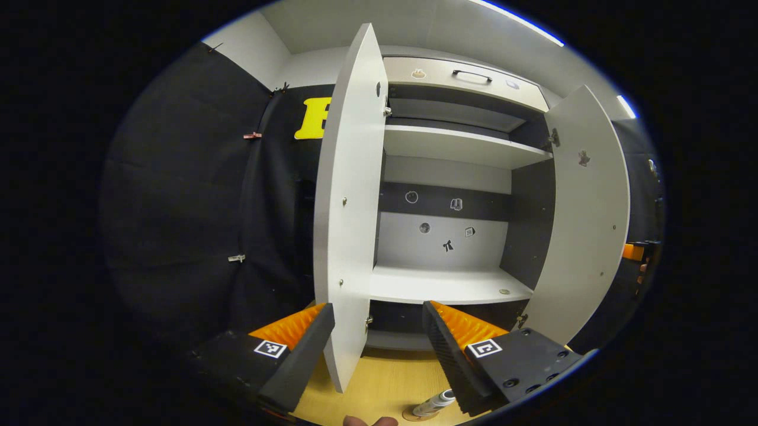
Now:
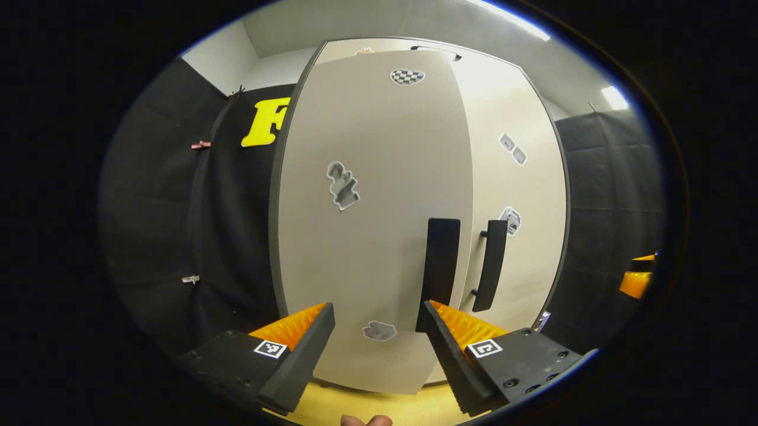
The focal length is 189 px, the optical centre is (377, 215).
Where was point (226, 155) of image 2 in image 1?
[278, 146]
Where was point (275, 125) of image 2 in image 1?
[325, 122]
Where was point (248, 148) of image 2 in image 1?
[301, 141]
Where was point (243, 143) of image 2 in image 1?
[296, 136]
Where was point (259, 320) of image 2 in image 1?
[298, 297]
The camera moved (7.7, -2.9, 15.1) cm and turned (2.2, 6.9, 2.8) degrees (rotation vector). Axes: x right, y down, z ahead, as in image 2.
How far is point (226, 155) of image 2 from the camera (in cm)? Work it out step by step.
Match in image 1: (278, 146)
Lens distortion: too large to triangulate
Depth by eye ≈ 66.1 cm
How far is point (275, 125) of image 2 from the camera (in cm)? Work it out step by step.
Match in image 1: (325, 122)
Lens distortion: too large to triangulate
Depth by eye ≈ 72.0 cm
